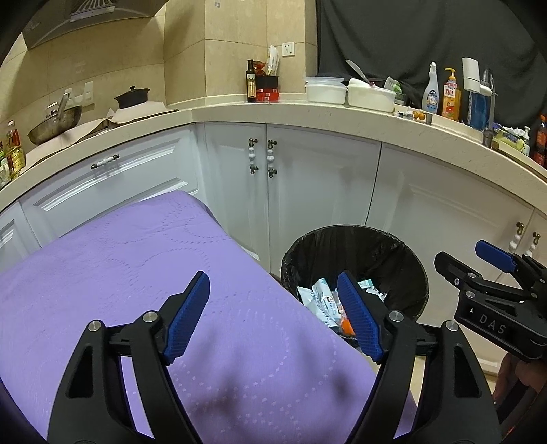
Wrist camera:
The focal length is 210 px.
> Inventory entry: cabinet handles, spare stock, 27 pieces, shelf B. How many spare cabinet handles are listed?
27 pieces
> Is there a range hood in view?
Yes, part of a range hood is at the top left.
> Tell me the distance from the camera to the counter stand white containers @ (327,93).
Approximately 712 mm
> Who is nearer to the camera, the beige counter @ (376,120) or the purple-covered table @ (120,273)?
The purple-covered table
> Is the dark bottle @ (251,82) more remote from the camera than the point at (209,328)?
Yes
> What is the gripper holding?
Nothing
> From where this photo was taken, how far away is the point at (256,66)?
Approximately 873 mm
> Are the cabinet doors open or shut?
The cabinet doors are shut.
